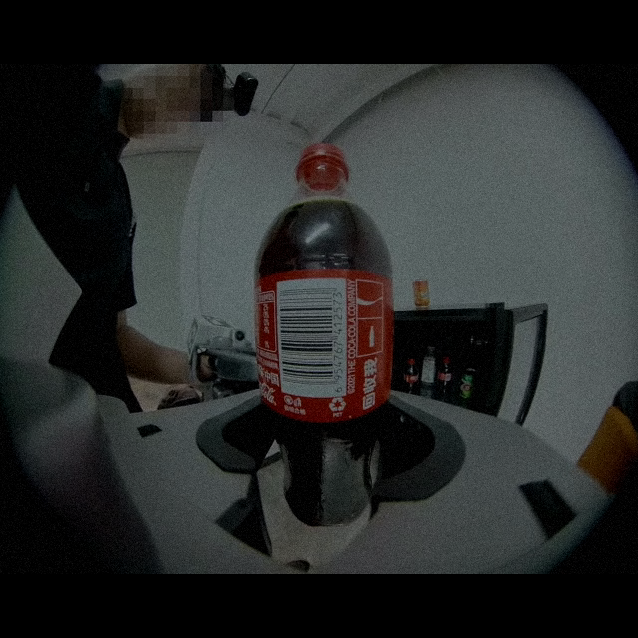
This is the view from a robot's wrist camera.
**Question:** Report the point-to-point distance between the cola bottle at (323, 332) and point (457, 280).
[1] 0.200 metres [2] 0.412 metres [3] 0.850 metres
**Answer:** 3

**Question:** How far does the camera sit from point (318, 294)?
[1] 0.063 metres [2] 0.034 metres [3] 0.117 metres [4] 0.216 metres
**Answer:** 1

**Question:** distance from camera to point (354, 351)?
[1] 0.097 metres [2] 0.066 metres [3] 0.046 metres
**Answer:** 2

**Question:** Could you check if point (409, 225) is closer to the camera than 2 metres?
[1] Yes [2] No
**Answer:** 1

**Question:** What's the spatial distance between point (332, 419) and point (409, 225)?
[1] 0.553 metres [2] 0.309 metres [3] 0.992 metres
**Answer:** 3

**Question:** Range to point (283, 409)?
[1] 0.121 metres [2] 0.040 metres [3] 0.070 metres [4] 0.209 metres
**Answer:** 3

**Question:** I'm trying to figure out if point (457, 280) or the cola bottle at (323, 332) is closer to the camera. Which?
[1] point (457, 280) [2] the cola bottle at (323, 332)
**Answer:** 2

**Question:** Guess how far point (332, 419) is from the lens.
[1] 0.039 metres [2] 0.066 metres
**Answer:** 2

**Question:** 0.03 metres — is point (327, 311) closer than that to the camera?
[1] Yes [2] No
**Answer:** 2

